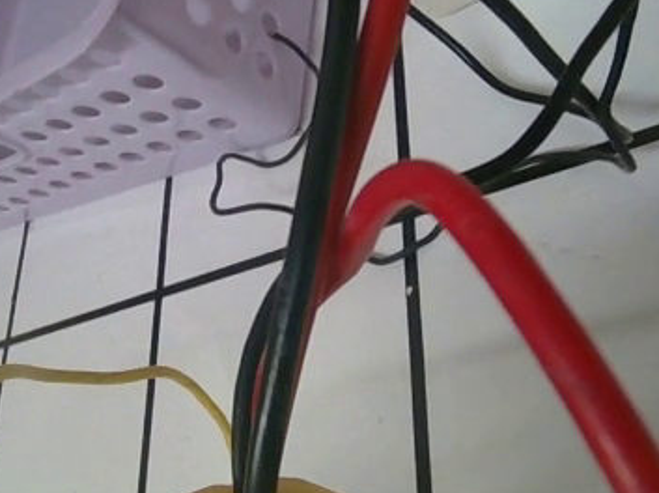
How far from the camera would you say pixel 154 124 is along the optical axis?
22.6 centimetres

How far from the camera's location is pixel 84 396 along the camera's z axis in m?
0.262

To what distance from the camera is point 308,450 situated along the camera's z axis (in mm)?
195

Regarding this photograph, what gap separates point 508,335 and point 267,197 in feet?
0.313

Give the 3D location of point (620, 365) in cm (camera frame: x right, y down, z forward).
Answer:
(5.9, 2.4, 15.7)

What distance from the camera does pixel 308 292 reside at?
65mm

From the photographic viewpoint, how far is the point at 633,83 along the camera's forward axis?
0.581ft

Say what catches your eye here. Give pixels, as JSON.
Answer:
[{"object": "red strand", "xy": [540, 338]}]

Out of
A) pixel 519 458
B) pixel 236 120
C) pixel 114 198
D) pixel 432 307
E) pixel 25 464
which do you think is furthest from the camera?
pixel 114 198

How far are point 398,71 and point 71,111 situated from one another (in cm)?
9.9

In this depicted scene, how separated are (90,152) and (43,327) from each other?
0.088 meters

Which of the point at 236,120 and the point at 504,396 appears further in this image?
the point at 236,120

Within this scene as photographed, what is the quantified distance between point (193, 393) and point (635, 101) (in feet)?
0.474

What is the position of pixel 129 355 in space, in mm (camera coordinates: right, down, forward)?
(-70, 39, 254)

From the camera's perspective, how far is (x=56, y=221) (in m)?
0.317

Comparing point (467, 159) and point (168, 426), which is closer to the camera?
point (467, 159)

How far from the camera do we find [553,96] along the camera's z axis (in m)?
0.180

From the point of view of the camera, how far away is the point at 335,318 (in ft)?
0.673
